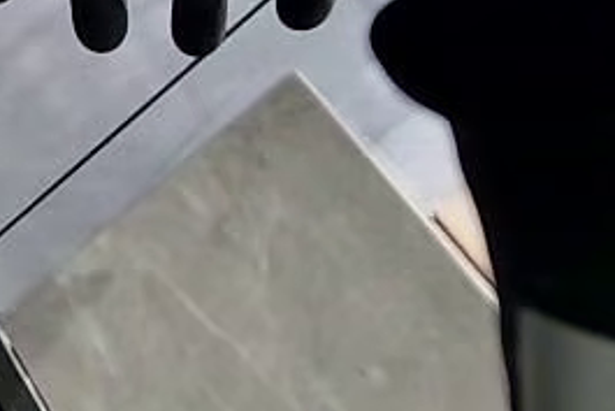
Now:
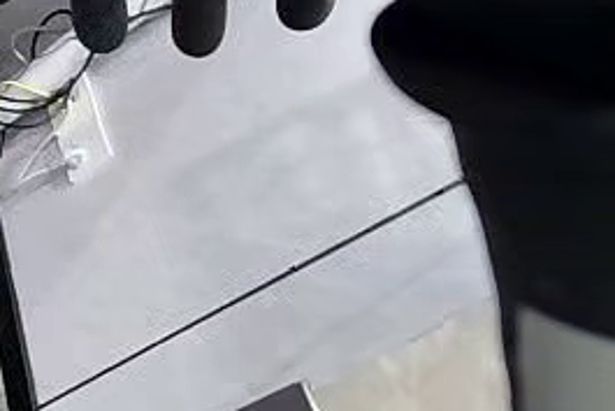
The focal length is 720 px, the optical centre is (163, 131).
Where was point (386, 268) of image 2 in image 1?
[138, 163]
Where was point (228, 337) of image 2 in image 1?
[4, 265]
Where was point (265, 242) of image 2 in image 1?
[23, 164]
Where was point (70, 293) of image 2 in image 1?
out of view
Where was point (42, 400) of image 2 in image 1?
out of view
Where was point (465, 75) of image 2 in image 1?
on the gripper
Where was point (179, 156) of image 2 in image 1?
out of view
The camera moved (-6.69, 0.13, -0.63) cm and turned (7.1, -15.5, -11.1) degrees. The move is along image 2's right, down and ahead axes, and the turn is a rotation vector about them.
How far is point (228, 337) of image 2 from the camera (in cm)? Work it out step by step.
Match in image 1: (4, 265)
Lens distortion: small
Corrected for the turn = (4, 265) rotated by (-7.1, 15.5, 11.1) degrees = (167, 340)
Disparity in x = 167 − 228 = -61 px
Pixels from centre = 167 − 163 = 4 px
Depth = (focal length × move right − pixels from centre × move ahead) ÷ disparity = (720 × (-6.69) − 4 × (-0.63)) ÷ (-61) = (-4816.8 − (-2.52)) ÷ (-61) = -4814.28 ÷ (-61) = 78.9 cm
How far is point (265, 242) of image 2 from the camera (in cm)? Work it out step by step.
Match in image 1: (23, 164)
Lens distortion: small
Corrected for the turn = (23, 164) rotated by (-7.1, 15.5, 11.1) degrees = (206, 244)
Disparity in x = 206 − 265 = -59 px
Pixels from centre = 206 − 163 = 43 px
Depth = (focal length × move right − pixels from centre × move ahead) ÷ disparity = (720 × (-6.69) − 43 × (-0.63)) ÷ (-59) = (-4816.8 − (-27.09)) ÷ (-59) = -4789.71 ÷ (-59) = 81.2 cm
